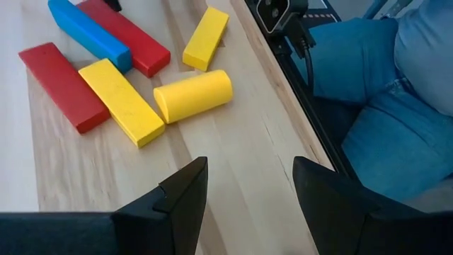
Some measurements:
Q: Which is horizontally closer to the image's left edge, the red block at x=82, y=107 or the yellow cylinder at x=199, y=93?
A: the red block
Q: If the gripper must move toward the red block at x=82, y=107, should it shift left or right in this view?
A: left
